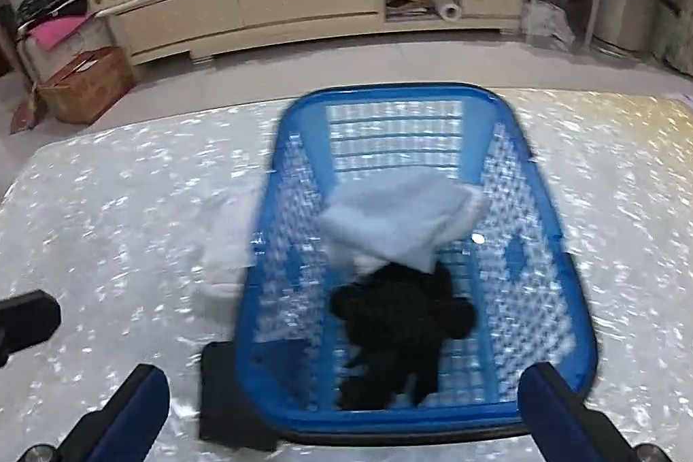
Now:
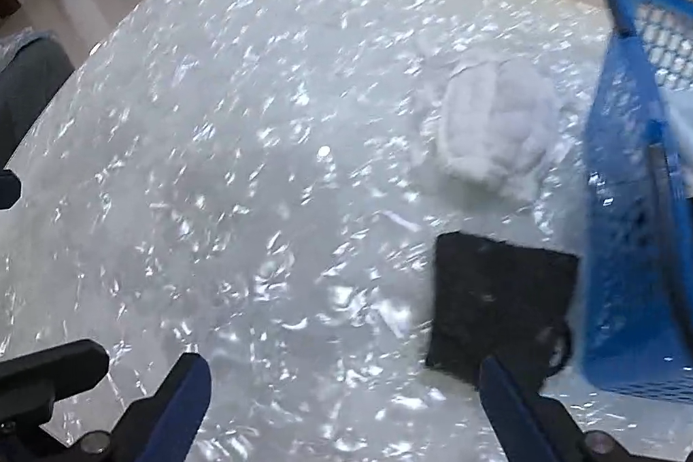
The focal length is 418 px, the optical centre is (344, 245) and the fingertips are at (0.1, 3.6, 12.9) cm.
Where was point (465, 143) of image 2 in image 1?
[218, 273]
